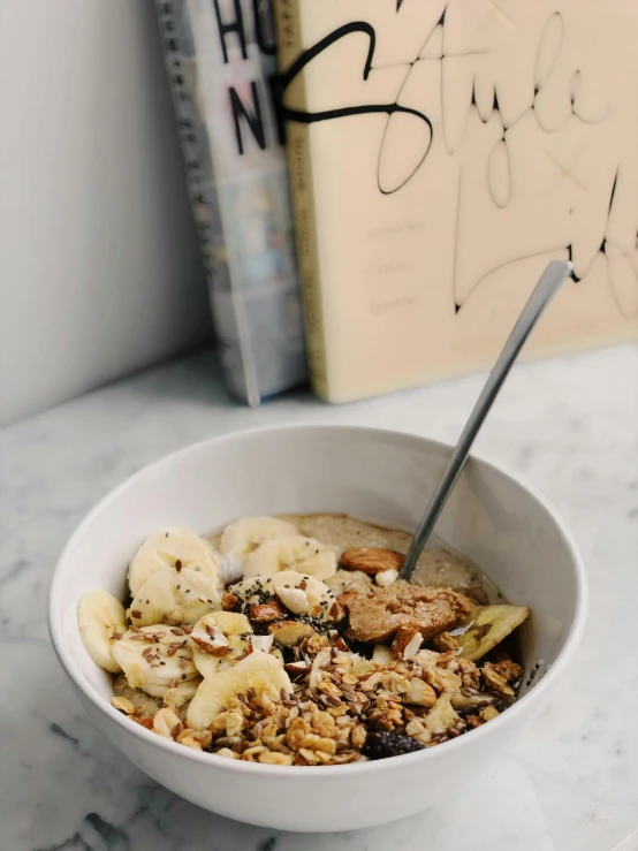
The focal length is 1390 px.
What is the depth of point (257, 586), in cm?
45.2
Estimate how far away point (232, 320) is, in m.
0.58
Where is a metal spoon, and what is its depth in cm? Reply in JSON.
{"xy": [486, 403], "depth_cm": 46.5}
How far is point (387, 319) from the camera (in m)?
0.59
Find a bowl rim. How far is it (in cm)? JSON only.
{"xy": [342, 768], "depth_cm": 35.8}
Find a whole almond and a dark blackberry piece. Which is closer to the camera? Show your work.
Whole almond: at (371, 560), depth ~ 47.2 cm
Dark blackberry piece: at (389, 745), depth ~ 38.4 cm
Depths: 38.4 < 47.2
Closer: dark blackberry piece
